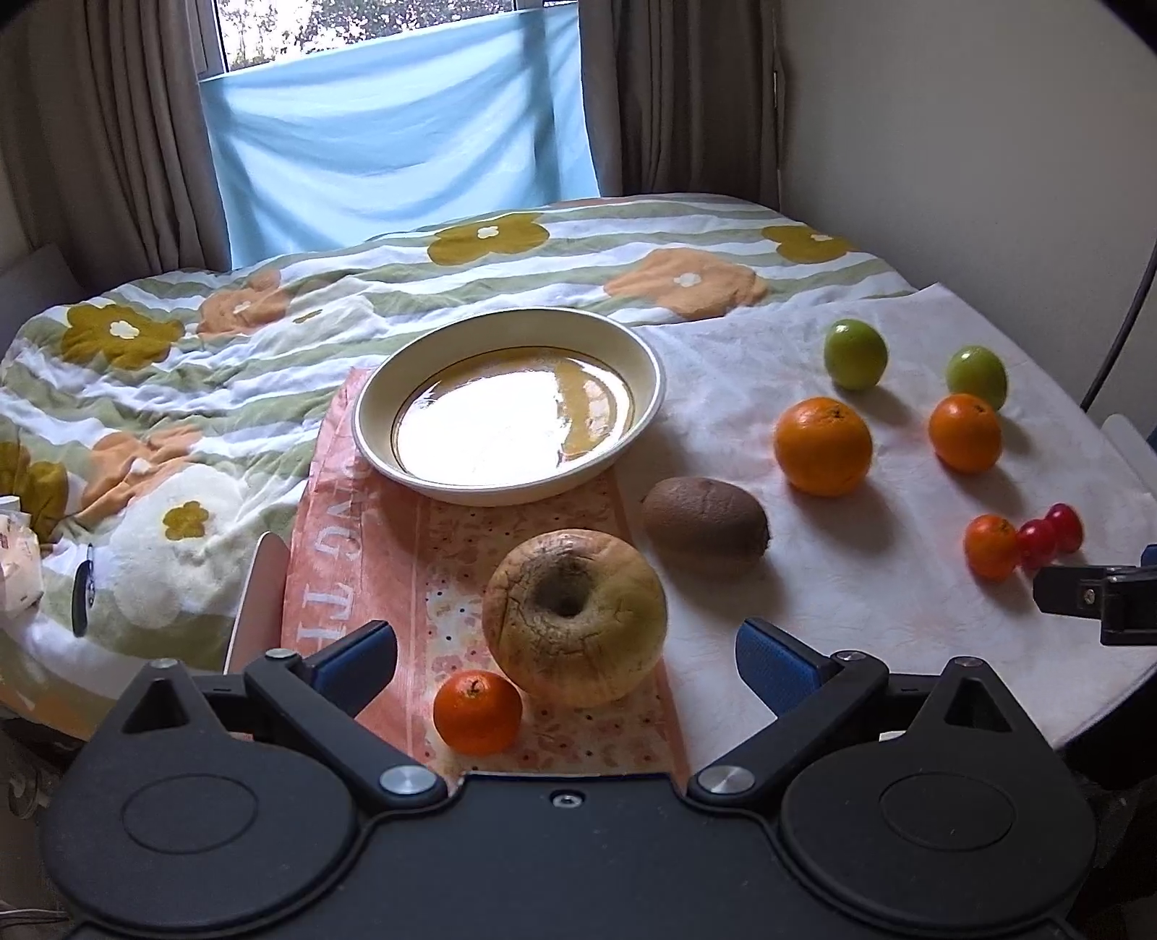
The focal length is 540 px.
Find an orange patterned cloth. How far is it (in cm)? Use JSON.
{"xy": [380, 549], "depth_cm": 29.1}
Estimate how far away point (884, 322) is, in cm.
43.2
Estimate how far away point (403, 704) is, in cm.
22.6
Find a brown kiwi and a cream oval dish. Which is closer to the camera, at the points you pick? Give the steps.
Brown kiwi: at (709, 526), depth ~ 24.6 cm
Cream oval dish: at (507, 406), depth ~ 36.3 cm
Compare the depths: 24.6 < 36.3
Closer: brown kiwi
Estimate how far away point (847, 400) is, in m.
0.353
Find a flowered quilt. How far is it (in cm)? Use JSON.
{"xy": [163, 409], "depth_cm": 77.5}
